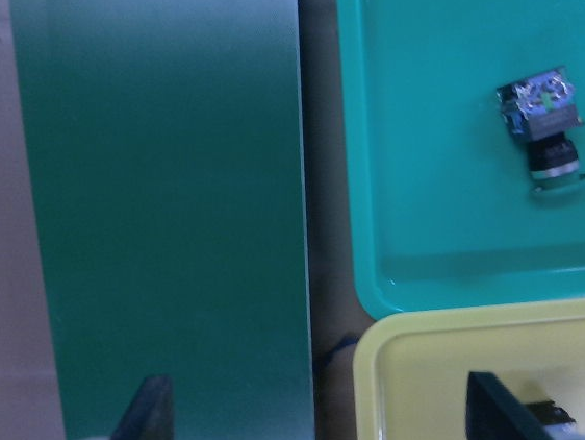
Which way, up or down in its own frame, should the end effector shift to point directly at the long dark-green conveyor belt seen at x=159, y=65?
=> In the end effector's frame, the vertical direction toward the long dark-green conveyor belt seen at x=159, y=65 is up.
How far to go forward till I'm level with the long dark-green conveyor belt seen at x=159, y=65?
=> The long dark-green conveyor belt seen at x=159, y=65 lies ahead of the gripper tips, along the gripper axis, by 104 mm.
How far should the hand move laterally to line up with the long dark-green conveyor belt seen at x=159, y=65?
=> I need to move sideways to line up with the long dark-green conveyor belt seen at x=159, y=65, and the move is 76 mm to the left.
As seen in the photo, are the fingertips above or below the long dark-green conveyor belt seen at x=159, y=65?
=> The fingertips appear below the long dark-green conveyor belt seen at x=159, y=65 in the photo.
